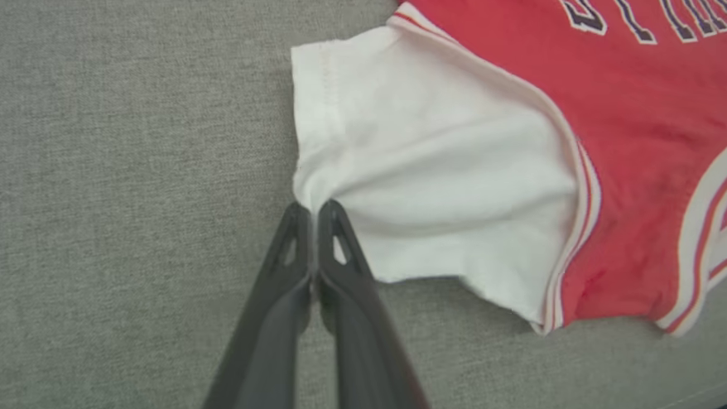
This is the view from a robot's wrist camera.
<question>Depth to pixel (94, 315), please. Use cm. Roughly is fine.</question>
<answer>12 centimetres</answer>
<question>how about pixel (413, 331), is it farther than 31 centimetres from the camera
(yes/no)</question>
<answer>no</answer>
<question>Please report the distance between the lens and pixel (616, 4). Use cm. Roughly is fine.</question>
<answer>23 centimetres</answer>
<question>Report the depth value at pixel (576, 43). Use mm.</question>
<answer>210 millimetres</answer>
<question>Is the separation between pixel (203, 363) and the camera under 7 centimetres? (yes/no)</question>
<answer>no</answer>
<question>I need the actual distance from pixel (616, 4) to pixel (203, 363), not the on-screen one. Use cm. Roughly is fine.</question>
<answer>26 centimetres</answer>
